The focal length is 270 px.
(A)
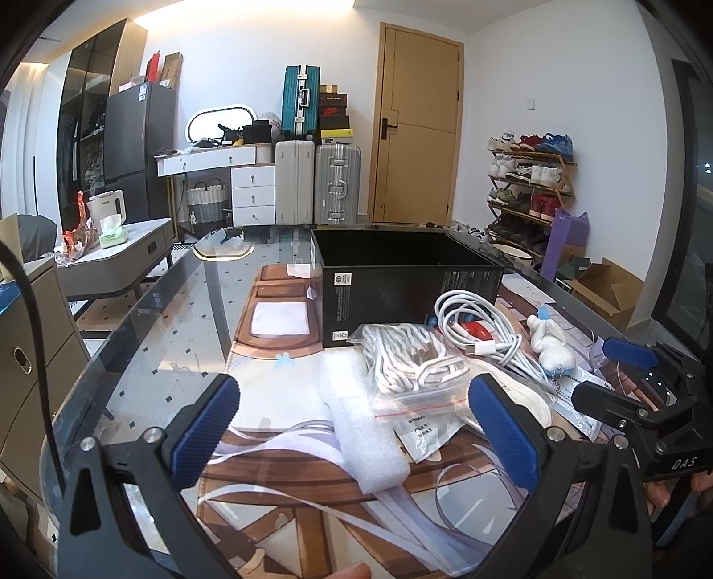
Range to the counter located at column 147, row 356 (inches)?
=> 7.7 in.
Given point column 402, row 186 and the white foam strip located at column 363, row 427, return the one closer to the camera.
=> The white foam strip located at column 363, row 427.
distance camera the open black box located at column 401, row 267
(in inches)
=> 8.0 in.
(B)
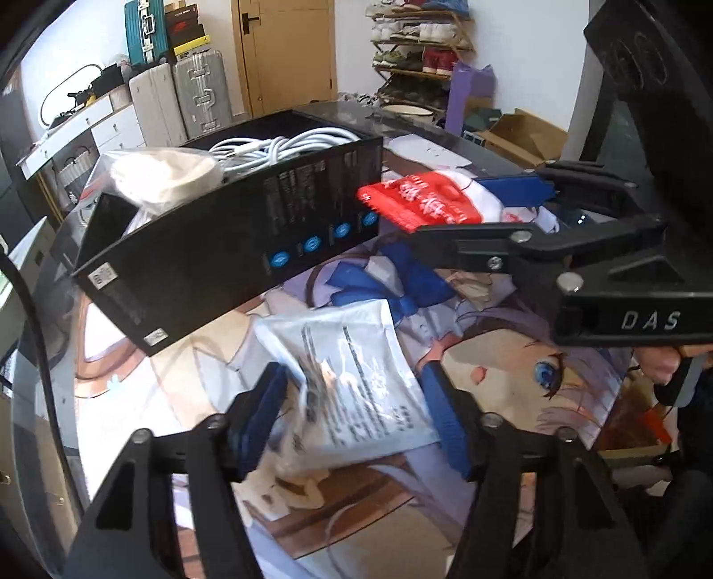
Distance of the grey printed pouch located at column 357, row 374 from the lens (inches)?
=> 4.8 in.
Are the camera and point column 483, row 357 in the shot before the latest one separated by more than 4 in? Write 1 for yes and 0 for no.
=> 1
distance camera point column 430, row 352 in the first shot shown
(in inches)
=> 6.5 in.
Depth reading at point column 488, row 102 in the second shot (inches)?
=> 44.1 in.
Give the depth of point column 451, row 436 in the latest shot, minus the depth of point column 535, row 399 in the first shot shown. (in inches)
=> -2.9 in.
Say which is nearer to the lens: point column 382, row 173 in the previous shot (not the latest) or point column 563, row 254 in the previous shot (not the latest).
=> Point column 563, row 254 in the previous shot (not the latest).
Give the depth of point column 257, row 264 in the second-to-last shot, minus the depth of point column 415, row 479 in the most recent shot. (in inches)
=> 12.1 in.
